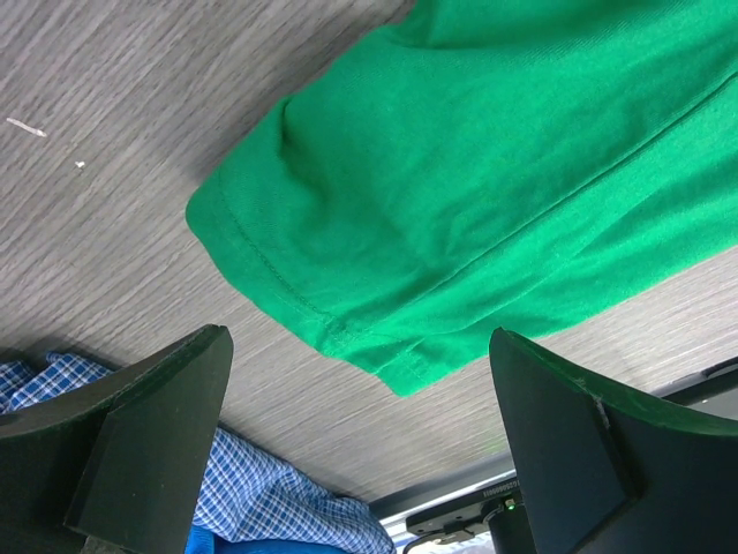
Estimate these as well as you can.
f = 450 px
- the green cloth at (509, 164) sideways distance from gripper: 1.9 in to the right
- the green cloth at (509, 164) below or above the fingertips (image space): above
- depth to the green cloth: 5.6 in
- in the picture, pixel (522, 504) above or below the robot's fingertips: below
